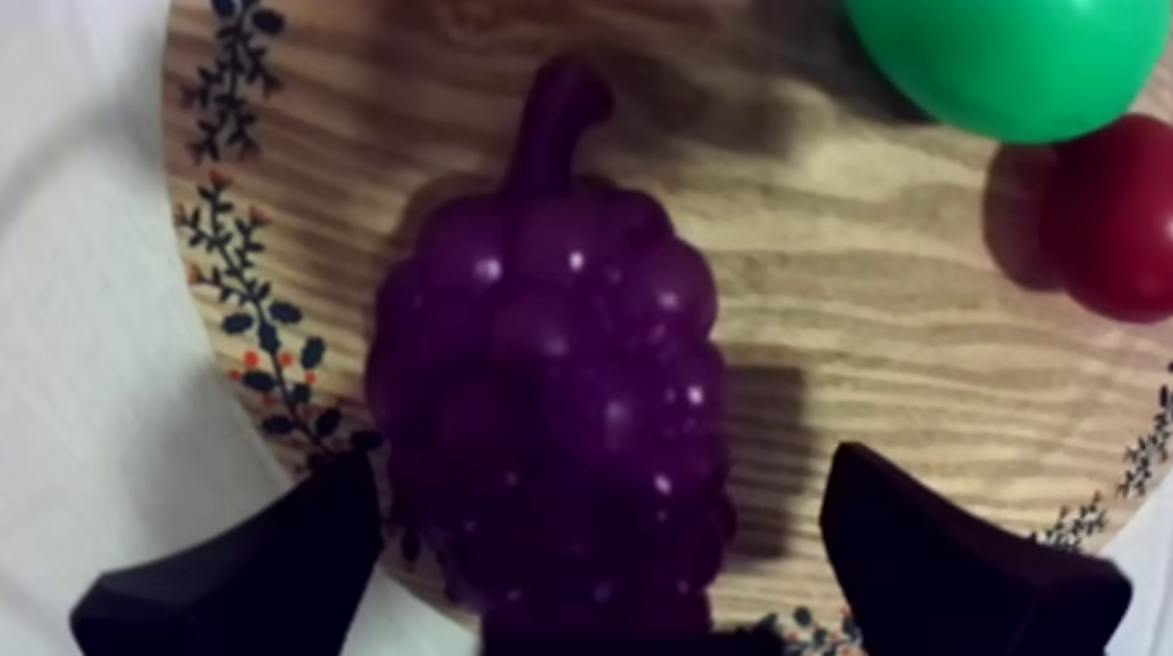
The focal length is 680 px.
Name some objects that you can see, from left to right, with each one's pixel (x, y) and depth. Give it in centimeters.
1. purple toy grape bunch: [545, 375]; 10.1 cm
2. round wooden plate: [884, 285]; 15.1 cm
3. green plastic ball: [1008, 70]; 8.8 cm
4. red plastic ball: [1107, 220]; 11.3 cm

